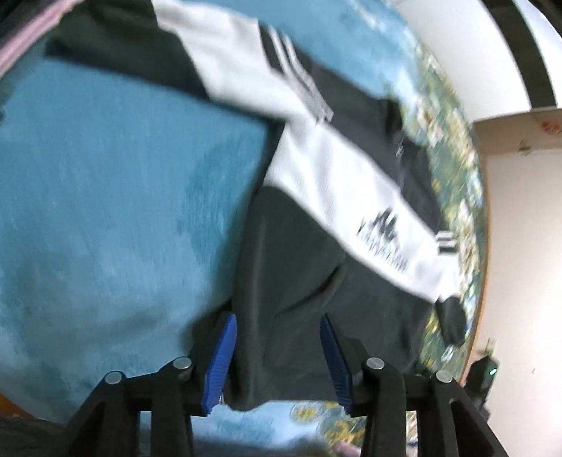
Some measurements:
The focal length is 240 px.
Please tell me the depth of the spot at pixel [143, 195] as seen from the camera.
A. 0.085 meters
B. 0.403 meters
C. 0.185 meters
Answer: C
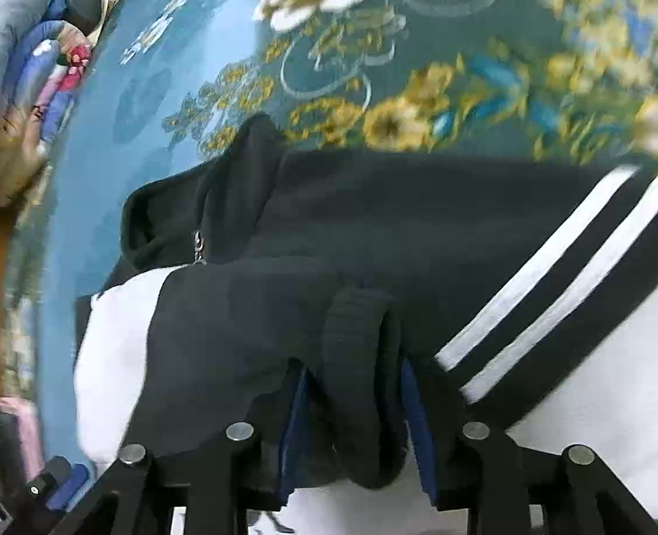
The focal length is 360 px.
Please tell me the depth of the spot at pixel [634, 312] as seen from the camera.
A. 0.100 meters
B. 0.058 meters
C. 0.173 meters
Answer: A
